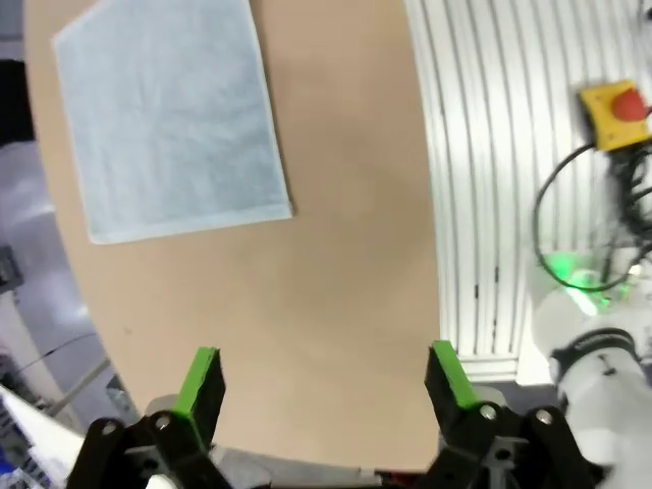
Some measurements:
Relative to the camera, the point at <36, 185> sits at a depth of 1746 mm.
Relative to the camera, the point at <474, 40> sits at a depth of 382 mm.
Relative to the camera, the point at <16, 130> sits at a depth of 815 mm.
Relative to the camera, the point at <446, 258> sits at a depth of 507 mm.
